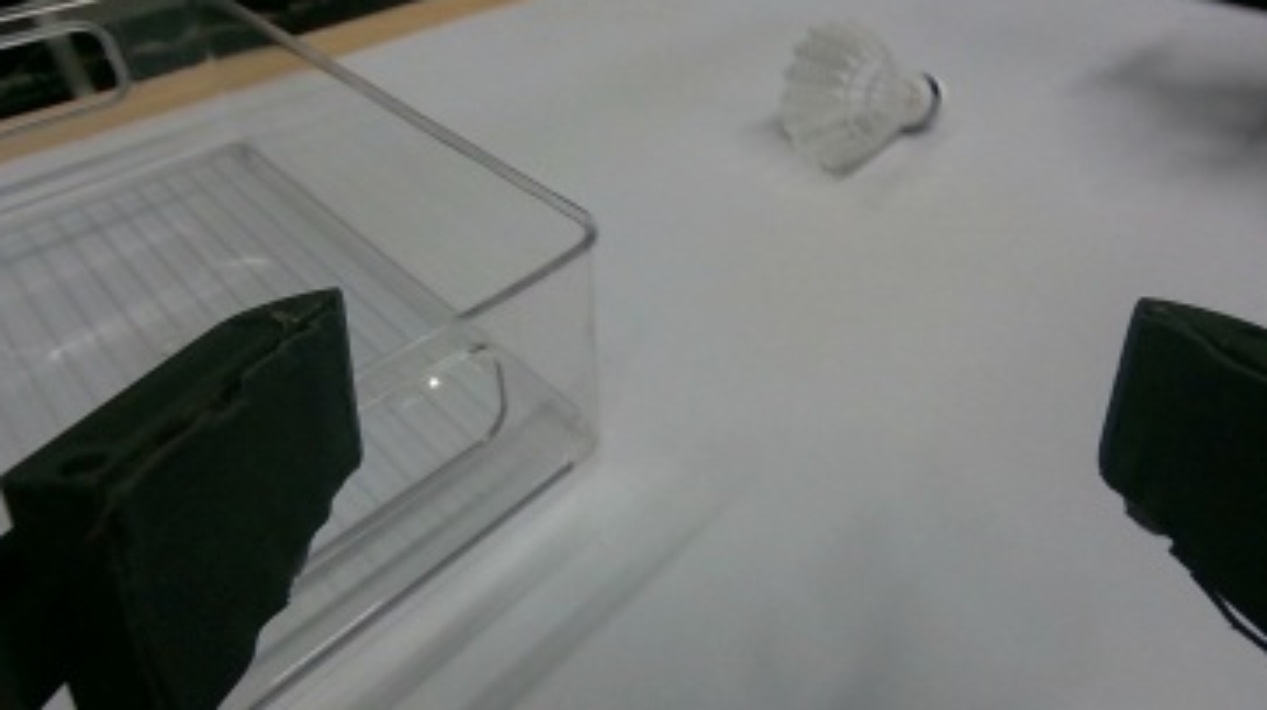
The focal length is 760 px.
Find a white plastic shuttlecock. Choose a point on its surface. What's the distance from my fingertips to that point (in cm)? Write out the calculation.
Where the fingertips would meet: pixel (723, 344), depth ≈ 11.4 cm
White plastic shuttlecock: pixel (831, 120), depth ≈ 35.3 cm
Forward = object depth − fingertip depth = 35.3 − 11.4 = 23.9 cm
Right of the fingertips ≈ 7.1 cm
Down from the fingertips ≈ -8.8 cm
Straight-line distance = √(forward² + right² + down²) = √(23.9² + 7.1² + (-8.8)²) = 26.4 cm
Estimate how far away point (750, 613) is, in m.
0.188
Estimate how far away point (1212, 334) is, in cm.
7.5
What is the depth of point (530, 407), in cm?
18.7
